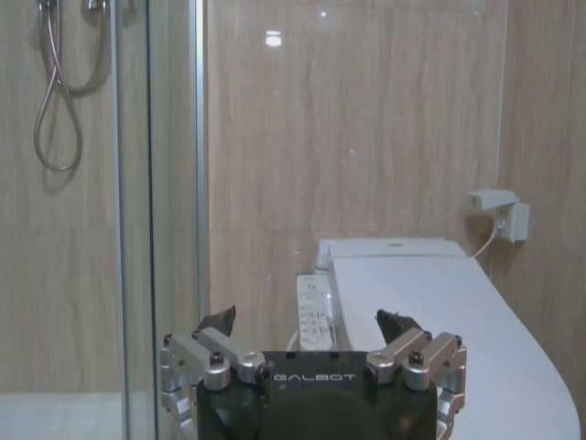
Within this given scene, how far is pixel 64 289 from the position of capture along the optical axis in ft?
3.384

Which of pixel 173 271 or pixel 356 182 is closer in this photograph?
pixel 173 271

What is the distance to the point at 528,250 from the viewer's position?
37.20 inches

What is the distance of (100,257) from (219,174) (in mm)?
467

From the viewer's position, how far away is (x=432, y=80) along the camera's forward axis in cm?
105.1

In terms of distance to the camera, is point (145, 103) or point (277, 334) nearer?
point (145, 103)

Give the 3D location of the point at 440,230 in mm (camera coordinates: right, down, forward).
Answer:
(538, 20, 1079)

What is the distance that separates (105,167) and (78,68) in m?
0.264

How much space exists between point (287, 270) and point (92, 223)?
693 millimetres

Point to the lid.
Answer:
(457, 331)

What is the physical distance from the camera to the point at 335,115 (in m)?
1.043

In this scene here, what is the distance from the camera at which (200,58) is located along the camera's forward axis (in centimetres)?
98.3

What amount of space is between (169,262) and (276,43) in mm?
650

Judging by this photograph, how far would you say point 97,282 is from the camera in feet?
3.389

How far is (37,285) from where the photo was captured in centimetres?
102.7

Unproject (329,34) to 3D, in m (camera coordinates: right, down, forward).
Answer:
(0.122, -0.493, 1.028)

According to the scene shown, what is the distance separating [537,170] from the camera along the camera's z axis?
0.920 meters
